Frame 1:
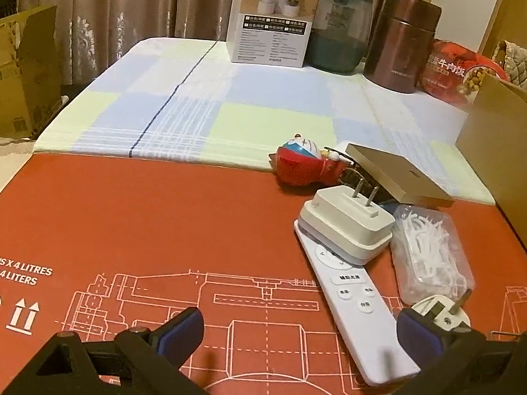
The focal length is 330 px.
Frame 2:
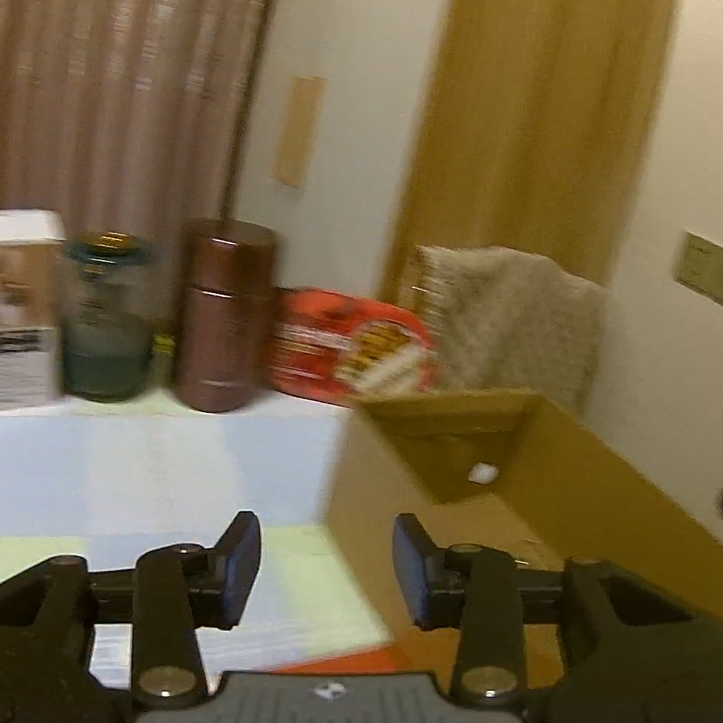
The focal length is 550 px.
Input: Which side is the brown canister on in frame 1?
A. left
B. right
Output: B. right
